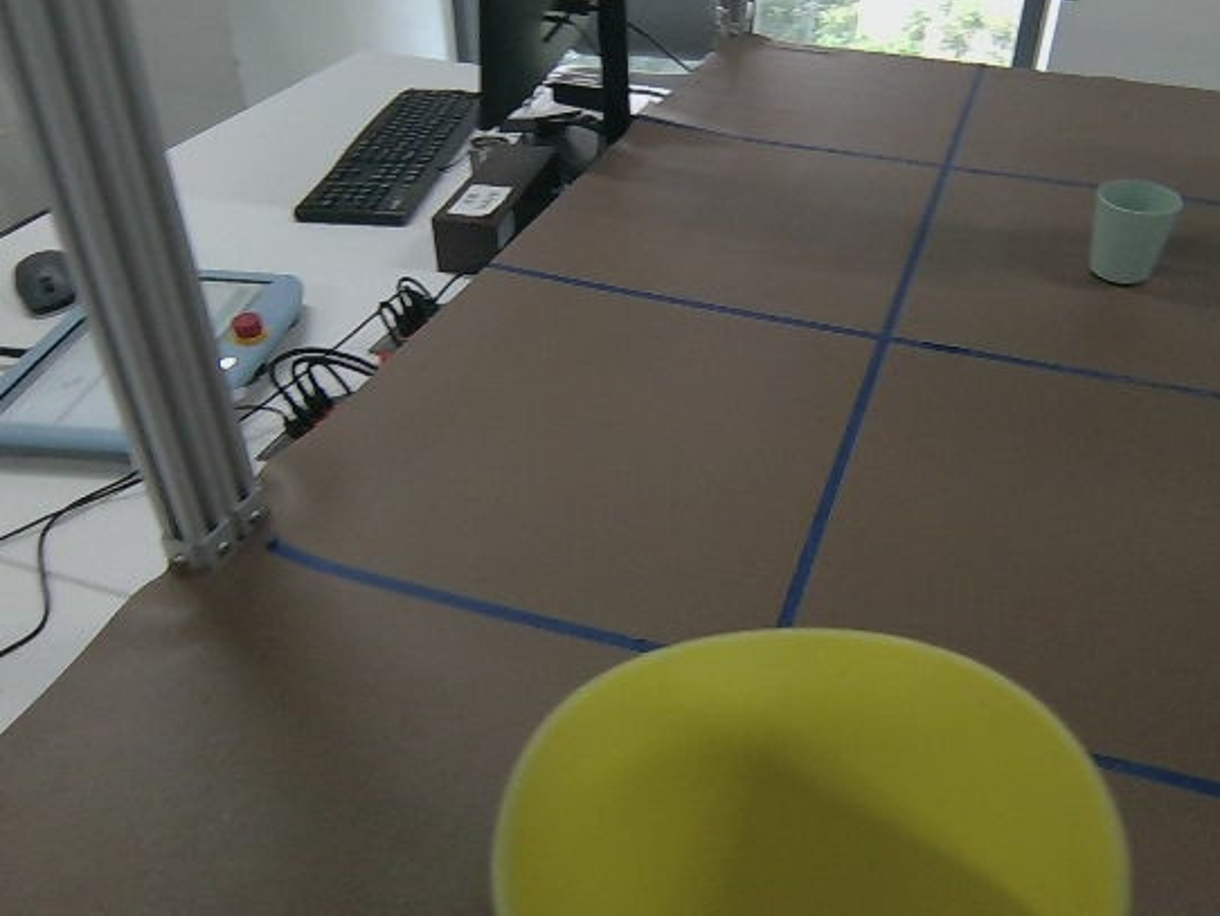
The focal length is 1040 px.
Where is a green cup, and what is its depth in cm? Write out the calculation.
Position in the image: (1137, 212)
Opposite edges: (1118, 281), (1143, 181)
Apparent size = sqrt((1143 - 1118)^2 + (281 - 181)^2) = 103 px
Real size: about 10.4 cm
Depth = focal length * real size / apparent size = 1040 * 10.4 / 103 = 105.0 cm
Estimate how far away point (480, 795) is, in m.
0.556
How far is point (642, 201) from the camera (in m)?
1.146
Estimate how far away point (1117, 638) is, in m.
0.656
